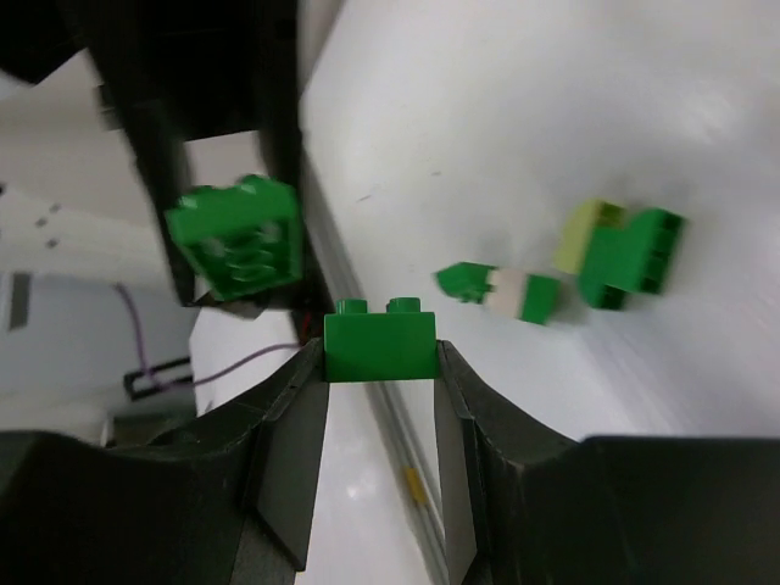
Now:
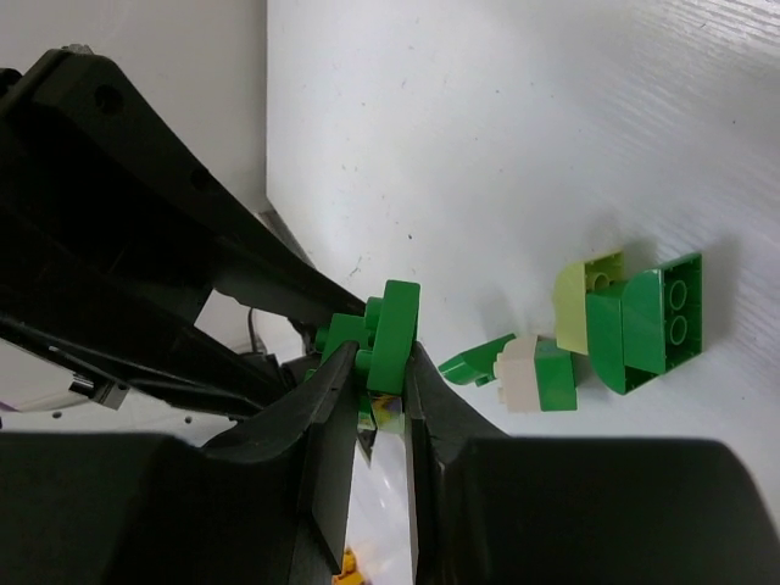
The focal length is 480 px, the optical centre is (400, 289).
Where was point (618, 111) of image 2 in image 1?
[659, 100]
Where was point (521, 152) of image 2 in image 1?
[567, 118]
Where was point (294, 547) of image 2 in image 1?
on the gripper
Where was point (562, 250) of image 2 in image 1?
[574, 203]
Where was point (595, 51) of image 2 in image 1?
[658, 51]
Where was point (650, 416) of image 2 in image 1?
[601, 346]
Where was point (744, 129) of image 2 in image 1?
[747, 131]
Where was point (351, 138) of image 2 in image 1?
[410, 78]
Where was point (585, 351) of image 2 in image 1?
[576, 272]
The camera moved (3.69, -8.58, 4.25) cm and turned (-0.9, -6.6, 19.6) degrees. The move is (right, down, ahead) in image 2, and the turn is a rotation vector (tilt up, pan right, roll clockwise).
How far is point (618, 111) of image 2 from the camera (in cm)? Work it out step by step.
Same point in image 1: (659, 100)
Lens distortion: small
Without the rotation = (659, 100) rotated by (0.9, 6.6, -19.6) degrees = (648, -13)
Parallax in y = -13 - 111 = -124 px
Pixels from centre = -13 - 289 = -302 px
Depth = (focal length * move down - pixels from centre * move ahead) / parallax = (480 * (-8.58) - (-302) * 4.25) / (-124) = (-4118.4 - (-1283.5)) / (-124) = -2834.9 / (-124) = 22.9 cm
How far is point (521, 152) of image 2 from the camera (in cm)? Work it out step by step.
Same point in image 1: (567, 118)
Lens distortion: small
Without the rotation = (567, 118) rotated by (0.9, 6.6, -19.6) degrees = (559, 44)
Parallax in y = 44 - 152 = -108 px
Pixels from centre = 44 - 289 = -245 px
Depth = (focal length * move down - pixels from centre * move ahead) / parallax = (480 * (-8.58) - (-245) * 4.25) / (-108) = (-4118.4 - (-1041.25)) / (-108) = -3077.15 / (-108) = 28.5 cm
